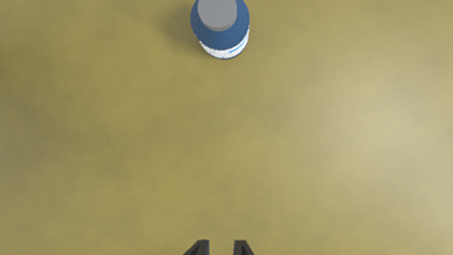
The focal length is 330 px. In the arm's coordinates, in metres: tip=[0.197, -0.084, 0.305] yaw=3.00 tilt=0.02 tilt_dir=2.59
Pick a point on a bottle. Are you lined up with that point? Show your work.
Bottle: pixel (220, 22)
Spot straight below the gripper: (233, 159)
Offset right in the picture: about -0.009 m
Offset up in the picture: about 0.124 m
Picture right, in the arm's axes = (cos(yaw), sin(yaw)) = (cos(3.00), sin(3.00)) = (-0.990, 0.141)
Picture up, in the arm's axes = (-sin(yaw), cos(yaw)) = (-0.141, -0.990)
Move = offset right * picture right + offset up * picture up = -0.009 * (-0.990, 0.141) + 0.124 * (-0.141, -0.990) = (-0.009, -0.124) m
Target = tip + move = (0.197, -0.084) + (-0.009, -0.124) = (0.188, -0.208) m
Distance to move = sqrt((-0.009)^2 + (-0.124)^2) = 0.124 m
Lined up (within 0.02 m)? 0.124 >= 0.02, so no
